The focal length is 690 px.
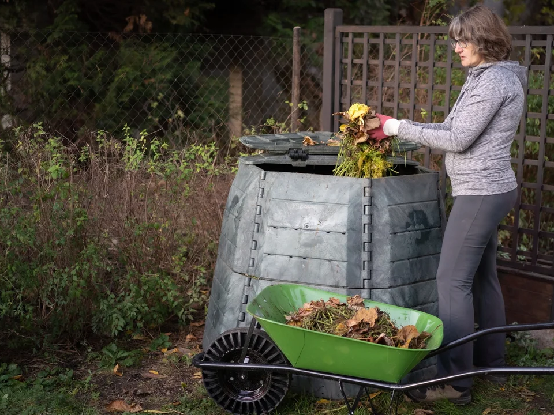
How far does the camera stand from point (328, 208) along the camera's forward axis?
340cm

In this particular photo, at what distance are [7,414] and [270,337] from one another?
1402 mm

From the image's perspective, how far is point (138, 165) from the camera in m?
4.65

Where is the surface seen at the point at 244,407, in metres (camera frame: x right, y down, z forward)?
(-0.16, 1.00, 3.43)

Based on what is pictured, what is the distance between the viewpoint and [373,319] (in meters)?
2.96

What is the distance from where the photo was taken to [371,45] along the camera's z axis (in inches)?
377

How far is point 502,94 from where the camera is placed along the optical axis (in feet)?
10.1

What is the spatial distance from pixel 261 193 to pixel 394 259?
76cm

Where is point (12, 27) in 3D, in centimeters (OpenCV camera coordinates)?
(-288, -196, 757)

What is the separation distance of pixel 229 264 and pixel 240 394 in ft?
2.24

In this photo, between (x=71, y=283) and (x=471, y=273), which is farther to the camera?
(x=71, y=283)

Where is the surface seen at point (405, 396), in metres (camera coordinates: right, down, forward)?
(0.68, 1.00, 3.64)

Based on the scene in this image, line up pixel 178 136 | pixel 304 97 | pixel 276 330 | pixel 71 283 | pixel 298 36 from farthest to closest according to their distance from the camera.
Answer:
1. pixel 304 97
2. pixel 178 136
3. pixel 298 36
4. pixel 71 283
5. pixel 276 330

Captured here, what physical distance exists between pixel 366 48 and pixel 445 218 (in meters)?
1.77

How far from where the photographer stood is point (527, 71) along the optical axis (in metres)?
3.49

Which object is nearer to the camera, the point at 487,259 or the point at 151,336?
the point at 487,259

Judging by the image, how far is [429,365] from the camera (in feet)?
12.0

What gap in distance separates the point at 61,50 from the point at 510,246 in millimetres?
5114

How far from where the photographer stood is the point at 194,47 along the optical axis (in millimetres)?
8411

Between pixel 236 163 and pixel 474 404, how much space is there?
120 inches

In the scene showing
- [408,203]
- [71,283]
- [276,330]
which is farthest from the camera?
[71,283]

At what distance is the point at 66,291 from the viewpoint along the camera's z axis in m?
4.17
